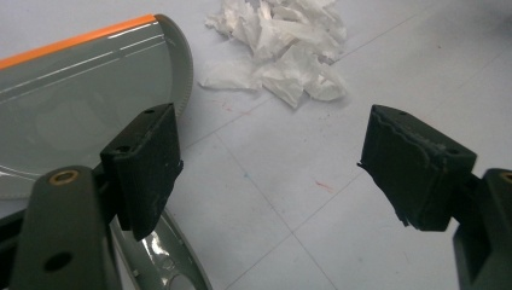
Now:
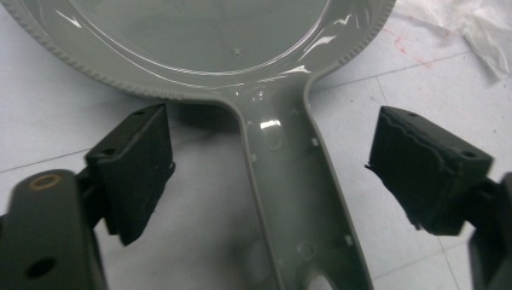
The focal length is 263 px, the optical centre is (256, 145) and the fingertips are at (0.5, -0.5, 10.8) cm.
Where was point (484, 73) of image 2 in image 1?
[287, 106]
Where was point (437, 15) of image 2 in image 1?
[243, 82]
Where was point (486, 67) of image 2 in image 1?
[286, 103]
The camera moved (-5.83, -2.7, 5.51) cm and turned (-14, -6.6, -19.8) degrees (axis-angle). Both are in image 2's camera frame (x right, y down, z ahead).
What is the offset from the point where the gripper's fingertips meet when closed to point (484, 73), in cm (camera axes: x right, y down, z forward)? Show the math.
Match in image 1: (287, 106)
Lens distortion: small
Corrected for the turn = (287, 106) rotated by (14, 6.6, 19.8) degrees = (345, 56)
Disparity in x = 345 − 484 = -139 px
Pixels from centre = 345 − 256 = 89 px
Depth = (focal length × move right − pixels from centre × move ahead) ÷ disparity = (263 × (-5.83) − 89 × 5.51) ÷ (-139) = (-1533.29 − 490.39) ÷ (-139) = -2023.68 ÷ (-139) = 14.6 cm
Right of the camera = (x − centre x) × depth ÷ focal length = (484 − 256) × 14.6 ÷ 263 = 12.7 cm
Down from the camera = (y − centre y) × depth ÷ focal length = (73 − 145) × 14.6 ÷ 263 = -4.0 cm
Offset = (right, down, depth) − fingertips = (12.7, -4.0, 14.6) − (0.5, -0.5, 10.8) = (12.2, -3.5, 3.8) cm
Between the fingers? no
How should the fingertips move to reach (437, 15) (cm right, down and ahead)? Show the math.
Match in image 1: (243, 82)
Lens distortion: small
Corrected for the turn = (243, 82) rotated by (14, 6.6, 19.8) degrees = (309, 14)
Disparity in x = 309 − 437 = -128 px
Pixels from centre = 309 − 256 = 53 px
Depth = (focal length × move right − pixels from centre × move ahead) ÷ disparity = (263 × (-5.83) − 53 × 5.51) ÷ (-128) = (-1533.29 − 292.03) ÷ (-128) = -1825.32 ÷ (-128) = 14.3 cm
Right of the camera ≈ 10.0 cm
Down from the camera ≈ -7.2 cm
Offset = (right, down, depth) − fingertips = (10.0, -7.2, 14.3) − (0.5, -0.5, 10.8) = (9.5, -6.7, 3.5) cm
Between the fingers? no
